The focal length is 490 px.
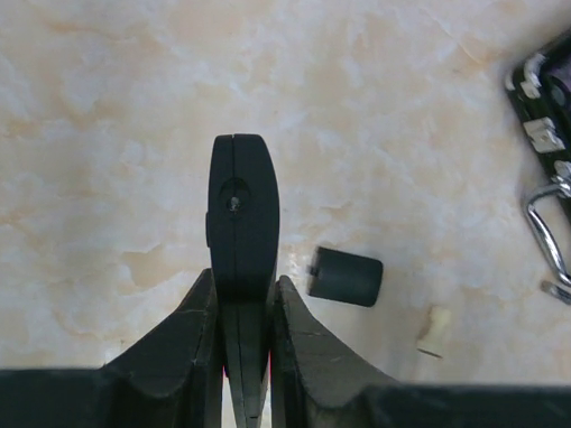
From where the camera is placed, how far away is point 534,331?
448mm

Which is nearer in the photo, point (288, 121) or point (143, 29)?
point (143, 29)

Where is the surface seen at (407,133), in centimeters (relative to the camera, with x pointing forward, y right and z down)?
(40.0, 9.7, -6.4)

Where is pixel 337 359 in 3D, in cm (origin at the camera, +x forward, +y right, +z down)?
(8.7, 0.9, 2.6)

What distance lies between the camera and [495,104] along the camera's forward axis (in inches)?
16.92

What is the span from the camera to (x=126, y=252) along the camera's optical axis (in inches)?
12.75

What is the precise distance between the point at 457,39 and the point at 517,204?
151 mm

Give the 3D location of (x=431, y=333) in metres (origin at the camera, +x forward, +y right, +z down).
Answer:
(0.397, 0.116, 0.096)

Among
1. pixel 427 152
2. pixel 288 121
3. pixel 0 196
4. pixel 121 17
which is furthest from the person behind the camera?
pixel 427 152

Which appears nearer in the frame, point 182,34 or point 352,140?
point 182,34

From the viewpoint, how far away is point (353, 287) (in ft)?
1.239

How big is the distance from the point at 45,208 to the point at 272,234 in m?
0.259

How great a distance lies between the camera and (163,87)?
1.089 ft

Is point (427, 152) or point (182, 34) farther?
point (427, 152)

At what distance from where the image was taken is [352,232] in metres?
0.384

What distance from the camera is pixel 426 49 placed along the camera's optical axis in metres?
0.405

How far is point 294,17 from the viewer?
1.199ft

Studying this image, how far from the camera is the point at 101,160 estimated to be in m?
0.318

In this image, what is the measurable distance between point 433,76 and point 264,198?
351 mm

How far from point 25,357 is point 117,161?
0.470 ft

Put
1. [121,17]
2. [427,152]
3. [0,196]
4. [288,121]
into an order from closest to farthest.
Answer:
[0,196] < [121,17] < [288,121] < [427,152]

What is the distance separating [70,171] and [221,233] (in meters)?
0.252

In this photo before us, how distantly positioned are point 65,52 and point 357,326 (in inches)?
11.45
